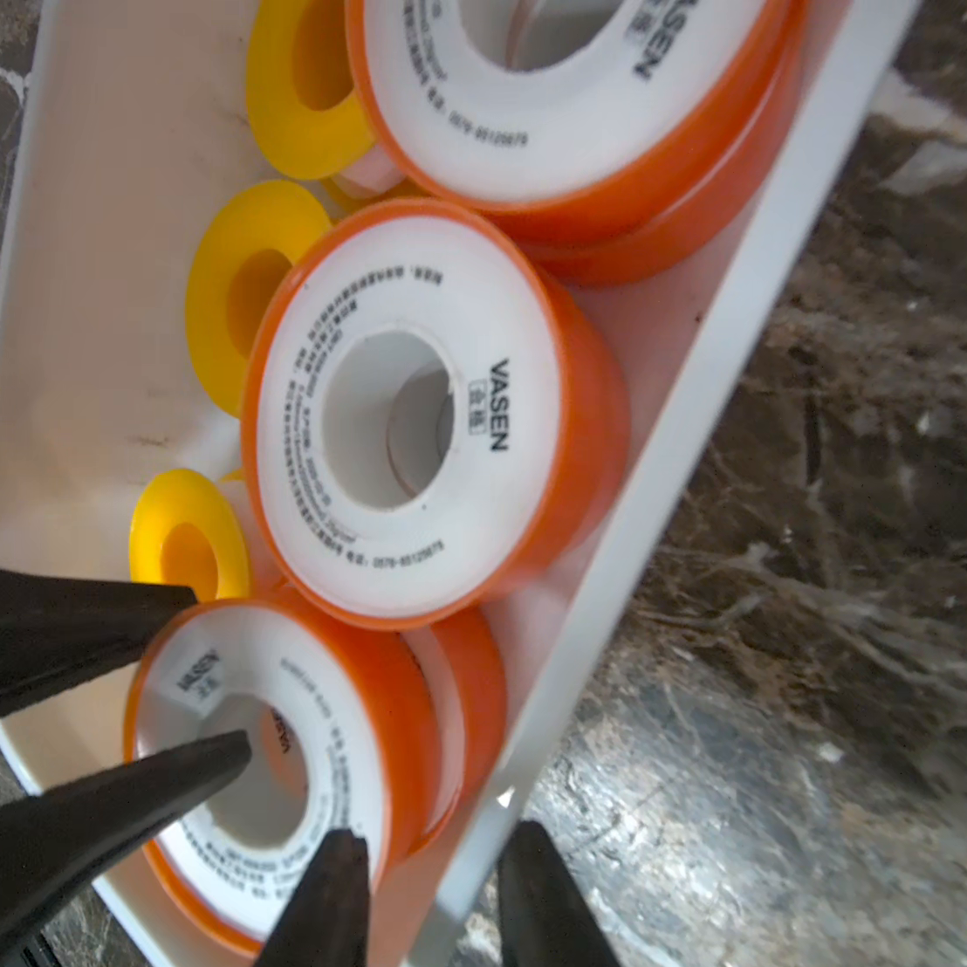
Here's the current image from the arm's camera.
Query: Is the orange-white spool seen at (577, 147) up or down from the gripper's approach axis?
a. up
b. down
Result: a
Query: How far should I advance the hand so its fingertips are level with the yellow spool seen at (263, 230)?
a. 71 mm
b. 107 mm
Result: b
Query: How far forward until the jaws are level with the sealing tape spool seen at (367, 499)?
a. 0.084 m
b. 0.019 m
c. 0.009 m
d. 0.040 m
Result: d
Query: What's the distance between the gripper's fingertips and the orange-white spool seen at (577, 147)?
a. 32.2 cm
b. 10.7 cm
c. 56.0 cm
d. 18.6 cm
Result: b
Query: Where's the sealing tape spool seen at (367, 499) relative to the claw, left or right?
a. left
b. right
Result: a
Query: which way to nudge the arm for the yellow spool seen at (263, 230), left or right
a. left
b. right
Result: a
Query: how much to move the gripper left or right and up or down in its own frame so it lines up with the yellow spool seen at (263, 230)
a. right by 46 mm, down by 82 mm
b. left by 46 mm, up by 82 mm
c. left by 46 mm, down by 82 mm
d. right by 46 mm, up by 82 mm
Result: b
